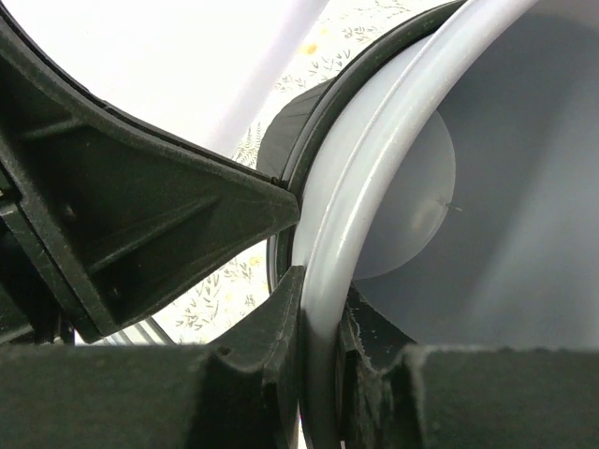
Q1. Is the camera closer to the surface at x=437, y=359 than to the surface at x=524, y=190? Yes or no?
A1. Yes

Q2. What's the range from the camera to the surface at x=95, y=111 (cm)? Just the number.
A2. 10.9

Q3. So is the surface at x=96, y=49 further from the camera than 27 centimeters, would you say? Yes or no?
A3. Yes

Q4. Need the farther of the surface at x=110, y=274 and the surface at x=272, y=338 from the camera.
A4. surface at x=110, y=274

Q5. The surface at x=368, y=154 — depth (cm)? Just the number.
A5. 9.9

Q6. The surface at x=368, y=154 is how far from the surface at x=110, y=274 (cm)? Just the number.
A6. 8.8

